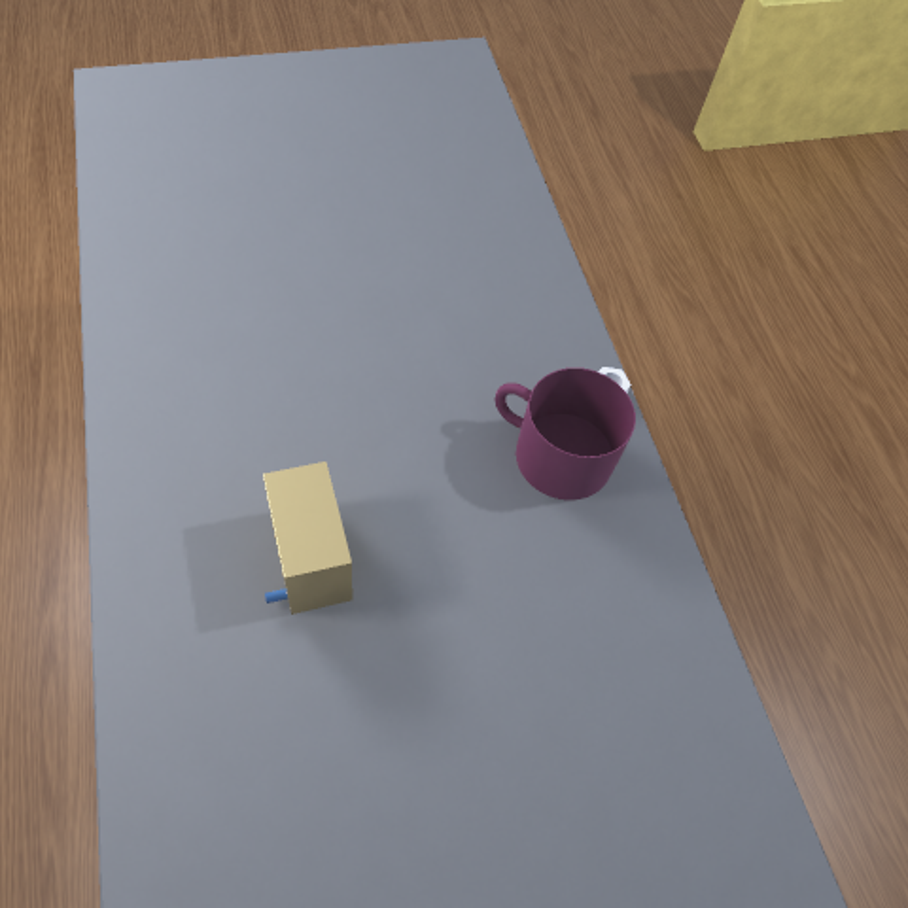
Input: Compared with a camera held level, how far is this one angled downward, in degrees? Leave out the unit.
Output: 58
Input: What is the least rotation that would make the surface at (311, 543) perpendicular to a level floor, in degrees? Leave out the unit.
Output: 90
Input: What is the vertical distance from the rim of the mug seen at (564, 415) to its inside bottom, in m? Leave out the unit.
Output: 0.071
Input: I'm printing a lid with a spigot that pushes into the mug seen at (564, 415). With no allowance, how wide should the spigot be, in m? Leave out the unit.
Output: 0.090
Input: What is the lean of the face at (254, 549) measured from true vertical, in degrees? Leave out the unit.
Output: 90
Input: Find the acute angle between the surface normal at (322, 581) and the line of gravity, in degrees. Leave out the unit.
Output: 90
